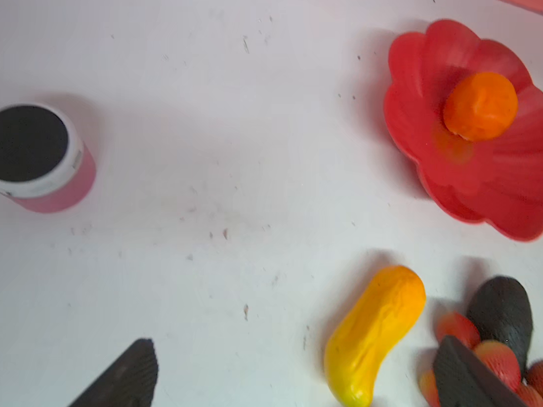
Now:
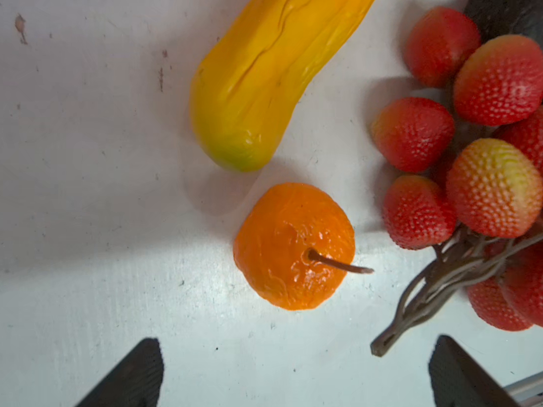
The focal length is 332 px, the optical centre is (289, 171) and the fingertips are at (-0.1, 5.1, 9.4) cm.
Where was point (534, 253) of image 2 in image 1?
out of view
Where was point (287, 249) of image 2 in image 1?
out of view
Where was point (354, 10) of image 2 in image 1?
[411, 322]
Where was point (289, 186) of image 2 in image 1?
out of view
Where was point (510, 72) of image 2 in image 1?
[498, 367]
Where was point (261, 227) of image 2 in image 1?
out of view
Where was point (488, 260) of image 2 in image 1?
out of view
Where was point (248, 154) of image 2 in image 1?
[359, 402]
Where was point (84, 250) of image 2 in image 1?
out of view
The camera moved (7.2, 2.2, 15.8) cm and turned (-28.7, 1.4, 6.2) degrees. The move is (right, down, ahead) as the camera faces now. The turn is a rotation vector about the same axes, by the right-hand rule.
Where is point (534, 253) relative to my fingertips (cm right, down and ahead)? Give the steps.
Same point in image 1: out of view, so can't triangulate
Depth: about 16.0 cm
Right of the camera: about 11.8 cm
Down from the camera: about 3.7 cm
From the fingertips = (right, down, depth) - fingertips = (11.8, 3.7, 16.0) - (-0.1, 5.1, 9.4) = (11.9, -1.4, 6.6) cm
Between the fingers? no
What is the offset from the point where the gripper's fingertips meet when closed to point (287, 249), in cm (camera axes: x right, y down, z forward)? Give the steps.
Same point in image 1: out of view, so can't triangulate
Depth: about 14.0 cm
Right of the camera: about -0.1 cm
Down from the camera: about 3.1 cm
From the fingertips = (right, down, depth) - fingertips = (-0.1, 3.1, 14.0) - (-0.1, 5.1, 9.4) = (0.0, -2.0, 4.6) cm
Between the fingers? no
